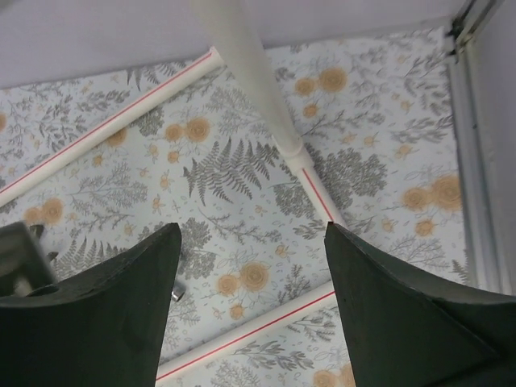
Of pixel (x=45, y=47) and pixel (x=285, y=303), pixel (x=285, y=303) is lower.
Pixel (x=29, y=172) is 0.017 metres above the table.
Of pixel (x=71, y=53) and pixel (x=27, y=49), pixel (x=27, y=49) is higher.
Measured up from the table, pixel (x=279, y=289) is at 0.000 metres.
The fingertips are 0.297 metres off the table.
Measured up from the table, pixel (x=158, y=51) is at 0.022 metres.
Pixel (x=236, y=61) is 0.277 metres above the table.
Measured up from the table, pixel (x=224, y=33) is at 0.305 metres.
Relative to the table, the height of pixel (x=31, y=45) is 0.084 metres.
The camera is 0.443 metres above the table.
